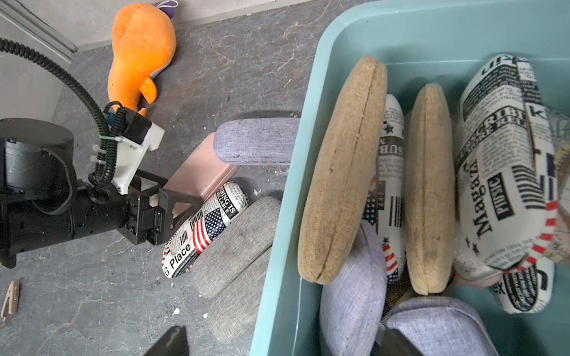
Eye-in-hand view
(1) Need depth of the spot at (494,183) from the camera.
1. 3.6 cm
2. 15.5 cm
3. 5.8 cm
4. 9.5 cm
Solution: 2. 15.5 cm
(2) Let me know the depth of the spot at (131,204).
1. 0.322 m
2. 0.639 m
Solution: 1. 0.322 m
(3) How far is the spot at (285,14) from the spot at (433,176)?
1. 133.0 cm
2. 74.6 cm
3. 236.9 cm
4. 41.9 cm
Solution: 4. 41.9 cm
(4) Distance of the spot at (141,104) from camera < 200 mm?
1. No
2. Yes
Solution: 1. No
